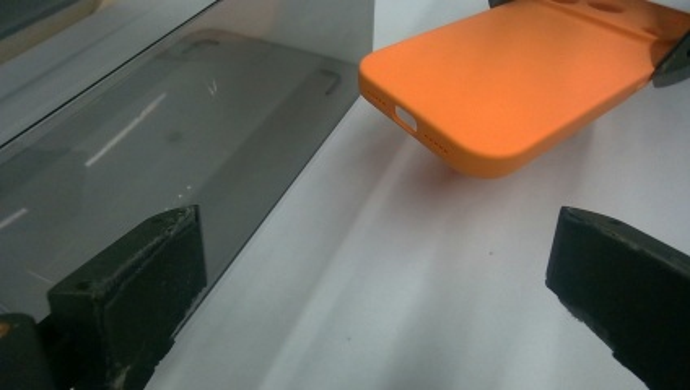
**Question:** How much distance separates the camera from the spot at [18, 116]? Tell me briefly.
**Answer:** Maybe 8.9 inches.

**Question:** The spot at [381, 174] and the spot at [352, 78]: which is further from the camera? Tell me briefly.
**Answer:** The more distant is the spot at [352, 78].

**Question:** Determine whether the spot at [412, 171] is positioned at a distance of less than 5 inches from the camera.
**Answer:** no

